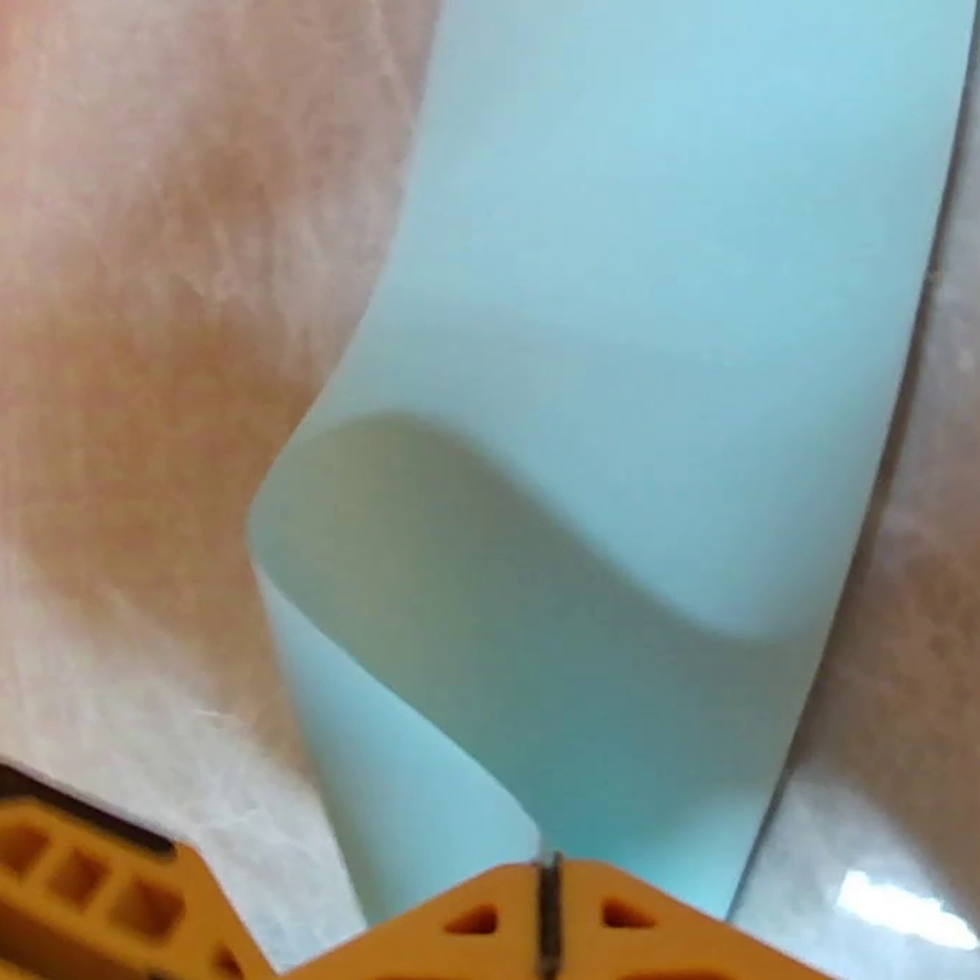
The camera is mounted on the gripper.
### gripper pushed 0.1 metres where it points... still short of the paper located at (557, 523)?
Options: No | Yes
No

### Gripper-to-paper alignment offset, please.
0.002 metres right, 0.008 metres up.

